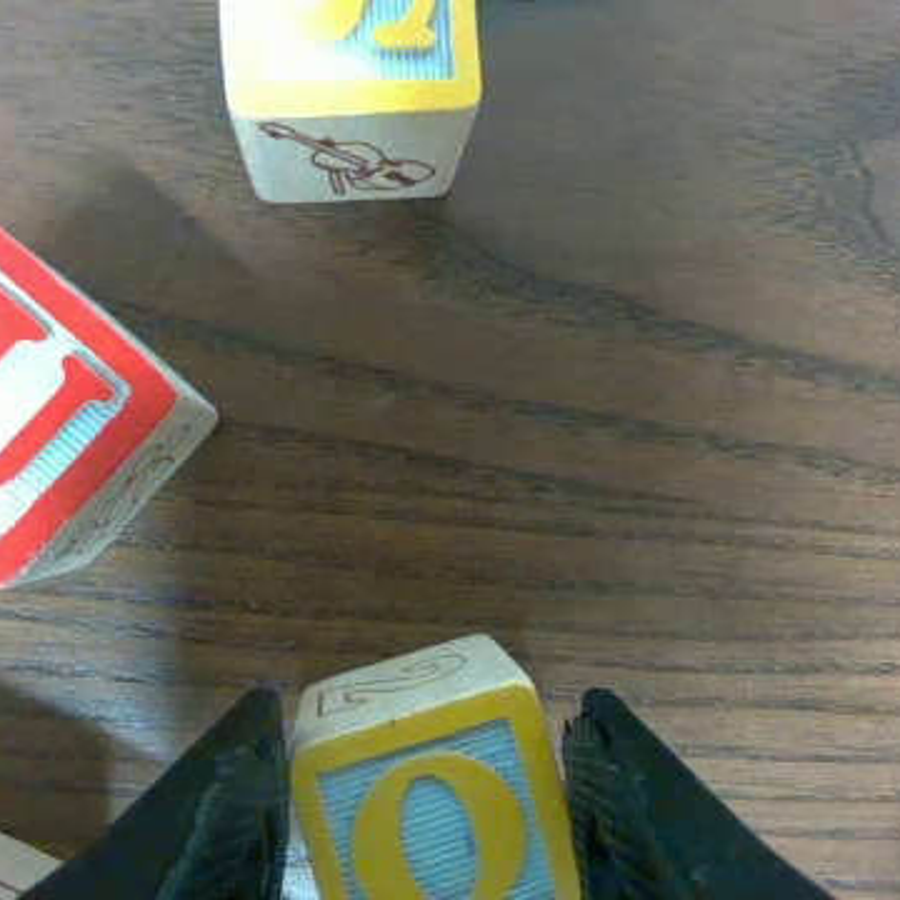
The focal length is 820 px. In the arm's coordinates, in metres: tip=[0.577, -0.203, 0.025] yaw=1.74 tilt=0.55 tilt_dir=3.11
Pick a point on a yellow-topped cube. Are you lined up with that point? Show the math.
Yellow-topped cube: at (428, 798)
Where the gripper would land: (411, 738)
Error right in the image ≈ 0.001 m
Error up in the image ≈ -0.005 m
Image right, in the arm's axes = (cos(yaw), sin(yaw)) = (cos(1.74), sin(1.74)) = (-0.168, 0.986)
Image up, in the arm's axes = (-sin(yaw), cos(yaw)) = (-0.986, -0.168)
Move = error right * image right + error up * image up = 0.001 * (-0.168, 0.986) + (-0.005) * (-0.986, -0.168) = (0.005, 0.002) m
Target = tip + move = (0.577, -0.203) + (0.005, 0.002) = (0.582, -0.201) m
Length of the move = sqrt(0.005^2 + 0.002^2) = 0.005 m
Lined up (within 0.02 m)? 0.005 < 0.02, so yes
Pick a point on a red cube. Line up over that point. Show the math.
Red cube: at (1, 411)
Where the gripper would land: (411, 738)
Error right in the image ≈ -0.047 m
Error up in the image ≈ 0.036 m
Image right, in the arm's axes = (cos(yaw), sin(yaw)) = (cos(1.74), sin(1.74)) = (-0.168, 0.986)
Image up, in the arm's axes = (-sin(yaw), cos(yaw)) = (-0.986, -0.168)
Move = error right * image right + error up * image up = -0.047 * (-0.168, 0.986) + 0.036 * (-0.986, -0.168) = (-0.028, -0.052) m
Target = tip + move = (0.577, -0.203) + (-0.028, -0.052) = (0.549, -0.255) m
Length of the move = sqrt((-0.028)^2 + (-0.052)^2) = 0.059 m
Lined up to begin with (within 0.02 m)? 0.059 >= 0.02, so no
